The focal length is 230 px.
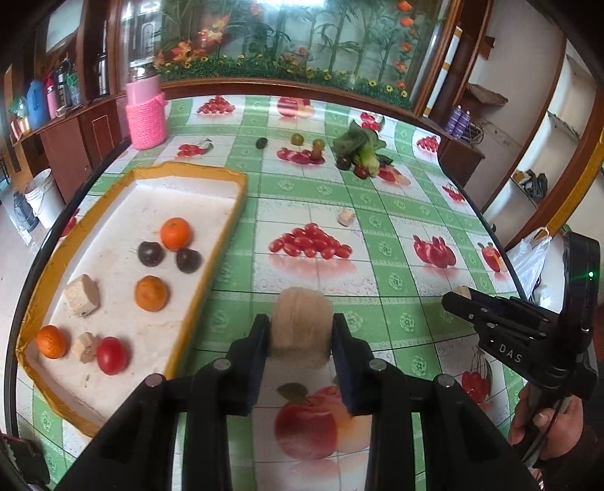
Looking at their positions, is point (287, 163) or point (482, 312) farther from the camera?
point (287, 163)

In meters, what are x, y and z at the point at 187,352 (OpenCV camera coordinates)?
(-0.082, 0.068, 0.147)

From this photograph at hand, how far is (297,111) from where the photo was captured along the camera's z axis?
0.469 metres

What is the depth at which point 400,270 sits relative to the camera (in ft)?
0.886

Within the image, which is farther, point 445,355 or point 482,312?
point 445,355

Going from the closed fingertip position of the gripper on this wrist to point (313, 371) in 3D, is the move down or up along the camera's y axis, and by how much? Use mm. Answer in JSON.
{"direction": "down", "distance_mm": 59}

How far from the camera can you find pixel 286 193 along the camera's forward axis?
314 mm

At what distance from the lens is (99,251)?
0.199 meters

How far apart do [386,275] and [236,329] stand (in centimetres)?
17.8

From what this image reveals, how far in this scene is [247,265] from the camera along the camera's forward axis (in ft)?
0.763

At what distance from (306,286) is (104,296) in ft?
0.702

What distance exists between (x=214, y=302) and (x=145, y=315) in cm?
7.0

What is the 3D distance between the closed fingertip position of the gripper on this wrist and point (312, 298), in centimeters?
2.6

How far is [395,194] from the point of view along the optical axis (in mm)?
376

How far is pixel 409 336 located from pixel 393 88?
4.664ft

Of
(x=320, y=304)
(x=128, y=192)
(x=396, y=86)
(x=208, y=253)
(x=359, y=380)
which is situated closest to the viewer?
(x=359, y=380)

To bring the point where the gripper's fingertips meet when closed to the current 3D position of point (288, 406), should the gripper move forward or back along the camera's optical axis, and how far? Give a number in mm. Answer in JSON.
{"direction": "forward", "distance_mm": 27}

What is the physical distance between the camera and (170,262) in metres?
0.215

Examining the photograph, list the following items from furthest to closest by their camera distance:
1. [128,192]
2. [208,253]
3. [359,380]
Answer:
[128,192]
[208,253]
[359,380]

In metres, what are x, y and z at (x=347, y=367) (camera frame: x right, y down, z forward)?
(0.018, 0.038, 0.076)

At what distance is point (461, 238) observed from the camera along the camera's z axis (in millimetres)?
348

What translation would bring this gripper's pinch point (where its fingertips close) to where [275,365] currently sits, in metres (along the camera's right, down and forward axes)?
(-0.018, 0.052, 0.047)

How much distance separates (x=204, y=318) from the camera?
0.191 m

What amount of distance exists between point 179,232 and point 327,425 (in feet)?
0.731

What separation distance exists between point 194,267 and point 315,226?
15.1 cm

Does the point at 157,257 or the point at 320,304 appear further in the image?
the point at 157,257

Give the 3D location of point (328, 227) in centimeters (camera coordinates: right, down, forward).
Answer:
(3.7, -4.1, 28.8)
